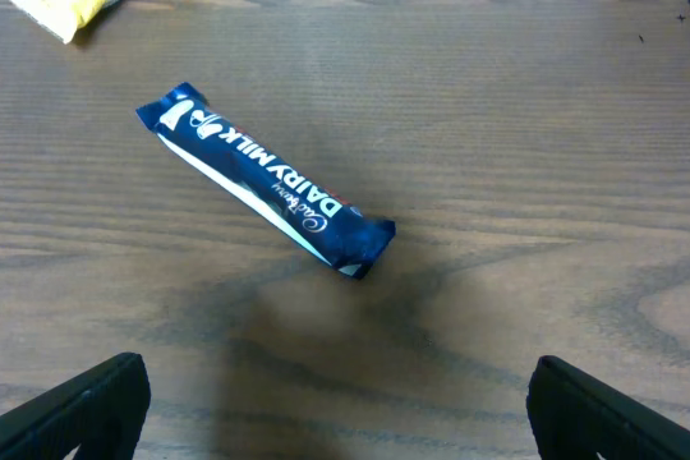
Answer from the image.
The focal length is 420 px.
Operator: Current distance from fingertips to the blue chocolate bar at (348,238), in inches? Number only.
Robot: 4.0
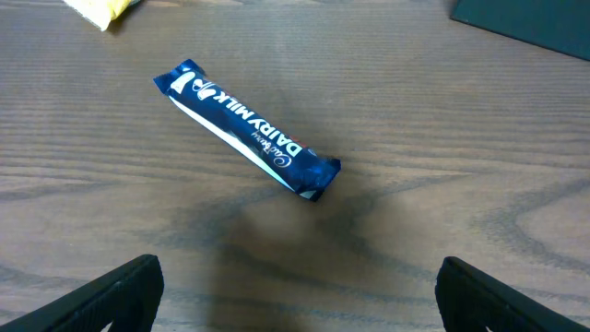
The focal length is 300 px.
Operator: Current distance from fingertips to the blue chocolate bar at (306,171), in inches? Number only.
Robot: 4.0
